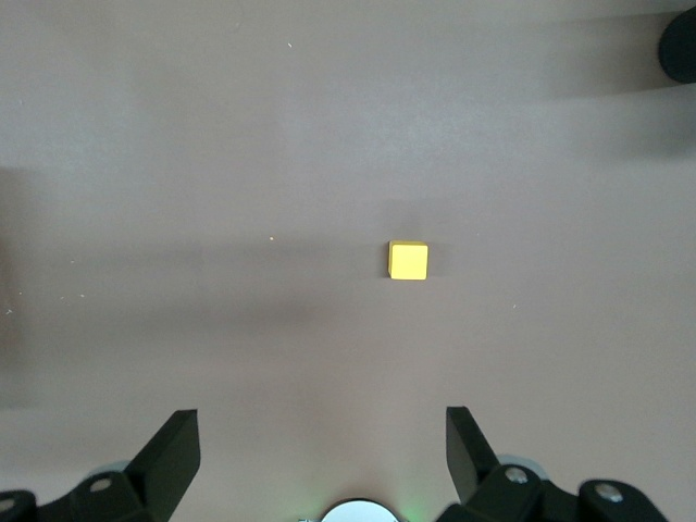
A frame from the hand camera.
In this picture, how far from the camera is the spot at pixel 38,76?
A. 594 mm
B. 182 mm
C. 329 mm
A
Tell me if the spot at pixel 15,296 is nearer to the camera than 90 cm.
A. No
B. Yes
B
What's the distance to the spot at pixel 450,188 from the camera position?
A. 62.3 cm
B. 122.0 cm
A
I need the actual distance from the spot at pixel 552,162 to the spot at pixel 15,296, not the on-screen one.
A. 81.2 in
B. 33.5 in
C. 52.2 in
B
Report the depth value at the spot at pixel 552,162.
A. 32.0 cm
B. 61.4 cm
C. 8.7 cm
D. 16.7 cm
B
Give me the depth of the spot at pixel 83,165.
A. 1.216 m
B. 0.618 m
B
